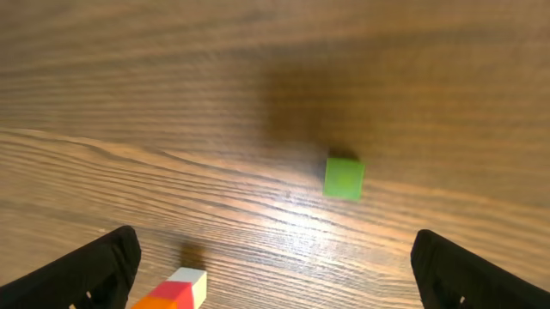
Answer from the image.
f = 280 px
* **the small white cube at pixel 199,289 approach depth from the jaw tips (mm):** 79
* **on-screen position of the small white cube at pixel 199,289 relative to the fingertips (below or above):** below
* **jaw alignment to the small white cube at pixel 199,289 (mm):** 64 left / 134 down
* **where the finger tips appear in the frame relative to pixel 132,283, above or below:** above
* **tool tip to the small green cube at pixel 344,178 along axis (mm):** 93
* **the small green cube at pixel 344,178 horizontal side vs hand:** right
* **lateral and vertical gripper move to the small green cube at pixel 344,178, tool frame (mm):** 47 right / 31 down
